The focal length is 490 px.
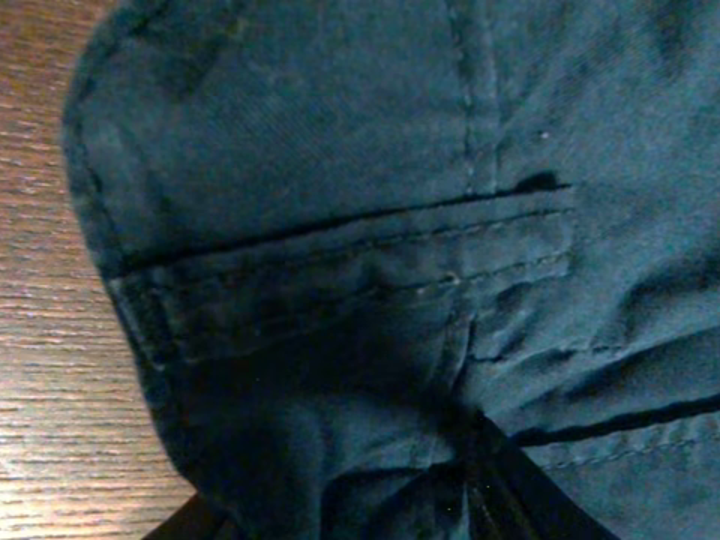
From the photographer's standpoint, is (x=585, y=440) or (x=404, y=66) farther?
(x=585, y=440)

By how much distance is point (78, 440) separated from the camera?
95mm

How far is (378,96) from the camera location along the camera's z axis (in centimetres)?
9.4

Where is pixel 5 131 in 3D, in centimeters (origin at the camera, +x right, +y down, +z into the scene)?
(-6.0, -2.4, 8.5)

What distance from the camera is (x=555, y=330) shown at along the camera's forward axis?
11.1 centimetres

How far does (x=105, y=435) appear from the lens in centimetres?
9.5

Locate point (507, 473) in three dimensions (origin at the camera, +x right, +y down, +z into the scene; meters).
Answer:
(0.021, 0.029, 0.069)

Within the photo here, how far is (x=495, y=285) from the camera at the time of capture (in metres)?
0.106

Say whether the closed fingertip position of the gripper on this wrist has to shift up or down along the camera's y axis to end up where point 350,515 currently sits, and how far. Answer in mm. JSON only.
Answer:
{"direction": "down", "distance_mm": 22}

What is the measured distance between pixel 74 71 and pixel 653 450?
0.500 ft

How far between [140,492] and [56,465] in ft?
0.053

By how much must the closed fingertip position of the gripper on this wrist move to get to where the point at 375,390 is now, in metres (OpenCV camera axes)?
(0.000, -0.008, 0.009)

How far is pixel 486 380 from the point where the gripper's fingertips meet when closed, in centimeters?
3.0

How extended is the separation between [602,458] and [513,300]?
0.048 meters

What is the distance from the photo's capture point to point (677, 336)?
0.119 m

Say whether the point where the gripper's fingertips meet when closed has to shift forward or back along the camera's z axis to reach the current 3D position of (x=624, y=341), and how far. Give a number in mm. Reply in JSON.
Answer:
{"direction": "forward", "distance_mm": 21}

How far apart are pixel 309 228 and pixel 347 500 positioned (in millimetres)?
61

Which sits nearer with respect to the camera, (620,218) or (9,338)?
(9,338)

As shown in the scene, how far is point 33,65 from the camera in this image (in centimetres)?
8.5

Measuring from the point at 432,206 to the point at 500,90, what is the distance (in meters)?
0.028

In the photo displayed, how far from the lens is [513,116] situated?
10.2cm

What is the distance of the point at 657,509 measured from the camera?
0.122 metres

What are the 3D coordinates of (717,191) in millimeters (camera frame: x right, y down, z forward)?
(90, -20, 117)
